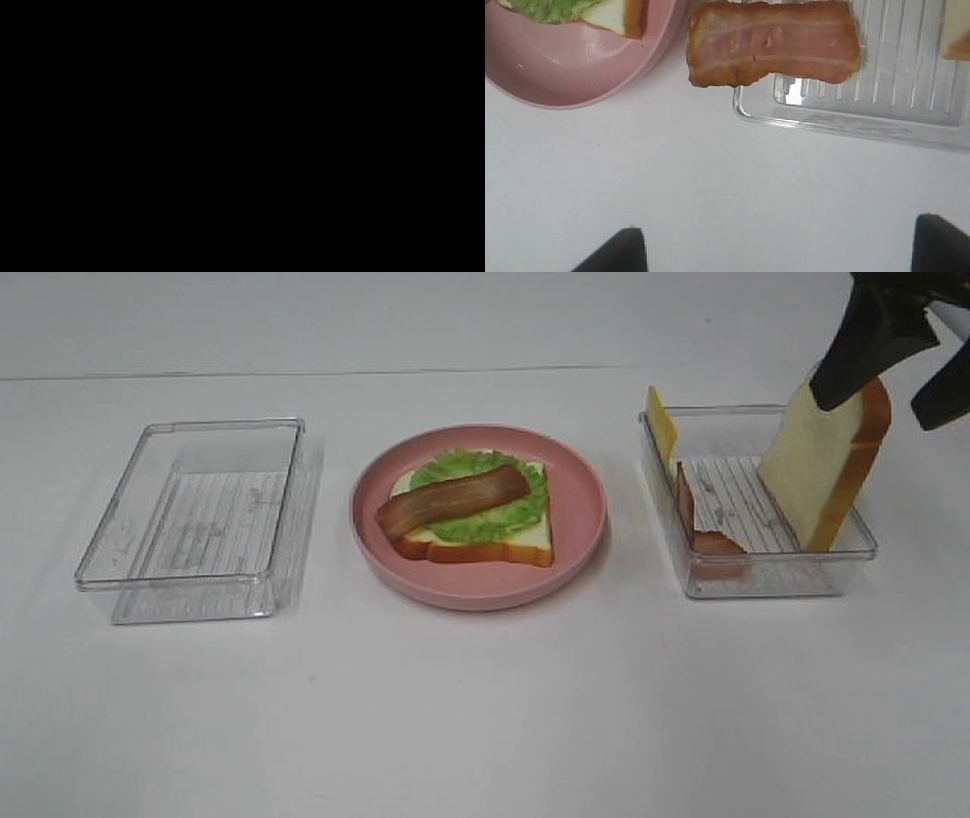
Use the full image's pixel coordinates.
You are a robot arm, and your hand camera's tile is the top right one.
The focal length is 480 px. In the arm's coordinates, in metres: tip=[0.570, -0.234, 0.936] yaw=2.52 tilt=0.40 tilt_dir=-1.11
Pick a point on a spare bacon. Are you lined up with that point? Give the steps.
Spare bacon: pixel (772, 42)
Spot straight below the gripper: (873, 129)
Error right in the image ~ -0.058 m
Error up in the image ~ 0.052 m
Image right, in the arm's axes = (cos(yaw), sin(yaw)) = (cos(2.52), sin(2.52)) = (-0.813, 0.582)
Image up, in the arm's axes = (-sin(yaw), cos(yaw)) = (-0.582, -0.813)
Move = error right * image right + error up * image up = -0.058 * (-0.813, 0.582) + 0.052 * (-0.582, -0.813) = (0.017, -0.076) m
Target = tip + move = (0.570, -0.234) + (0.017, -0.076) = (0.587, -0.310) m
Distance to move = sqrt(0.017**2 + (-0.076)**2) = 0.078 m
Lined up (within 0.02 m)? 0.078 >= 0.02, so no
